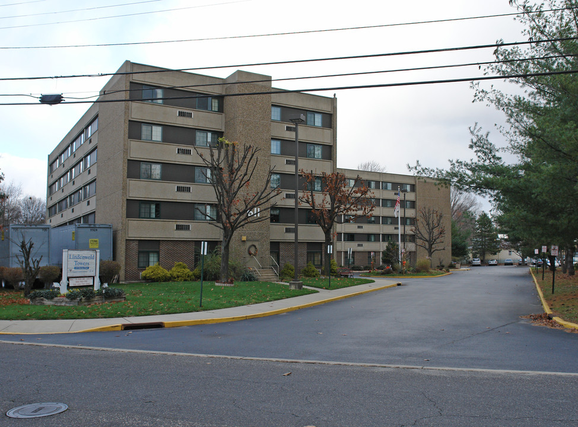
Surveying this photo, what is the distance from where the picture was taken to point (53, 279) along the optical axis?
27.6 m

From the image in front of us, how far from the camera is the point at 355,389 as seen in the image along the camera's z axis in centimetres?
708

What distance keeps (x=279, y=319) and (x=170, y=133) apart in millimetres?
22283

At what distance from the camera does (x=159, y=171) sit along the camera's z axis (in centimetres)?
3406

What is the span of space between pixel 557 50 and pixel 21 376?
1841cm

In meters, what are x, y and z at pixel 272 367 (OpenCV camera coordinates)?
(-0.29, 2.79, 8.55)

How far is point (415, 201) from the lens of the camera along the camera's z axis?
66.1 metres

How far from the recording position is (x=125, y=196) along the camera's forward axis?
107 ft

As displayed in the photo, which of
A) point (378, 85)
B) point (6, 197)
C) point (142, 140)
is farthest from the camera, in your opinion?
point (142, 140)

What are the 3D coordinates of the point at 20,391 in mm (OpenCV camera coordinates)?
(-3832, 2545, 6773)

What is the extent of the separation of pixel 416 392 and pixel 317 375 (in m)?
1.79

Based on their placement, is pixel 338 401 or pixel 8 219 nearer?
pixel 338 401

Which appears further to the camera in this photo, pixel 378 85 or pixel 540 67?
pixel 540 67

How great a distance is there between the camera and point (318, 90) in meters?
13.2

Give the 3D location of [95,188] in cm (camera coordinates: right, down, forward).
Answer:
(-1587, -207, 3900)

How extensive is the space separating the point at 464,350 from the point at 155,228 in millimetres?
26639

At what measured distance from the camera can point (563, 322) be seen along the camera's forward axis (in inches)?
569

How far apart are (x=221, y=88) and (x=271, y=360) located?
3027 centimetres

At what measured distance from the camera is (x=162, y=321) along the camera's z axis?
14438 millimetres

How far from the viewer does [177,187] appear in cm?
3438

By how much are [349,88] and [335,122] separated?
2870cm

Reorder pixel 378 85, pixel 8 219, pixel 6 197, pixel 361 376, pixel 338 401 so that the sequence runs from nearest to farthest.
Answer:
pixel 338 401 → pixel 361 376 → pixel 378 85 → pixel 6 197 → pixel 8 219

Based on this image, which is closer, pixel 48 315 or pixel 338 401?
pixel 338 401
